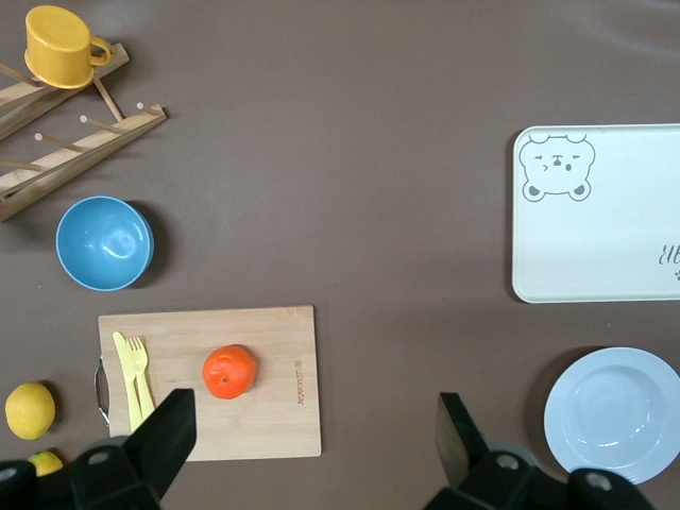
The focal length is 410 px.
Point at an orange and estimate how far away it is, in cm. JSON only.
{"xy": [230, 372], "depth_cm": 57.9}
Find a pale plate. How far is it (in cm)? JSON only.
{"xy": [563, 415], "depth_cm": 63.3}
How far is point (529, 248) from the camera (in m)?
0.628
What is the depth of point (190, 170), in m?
0.624
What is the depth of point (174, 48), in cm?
61.0
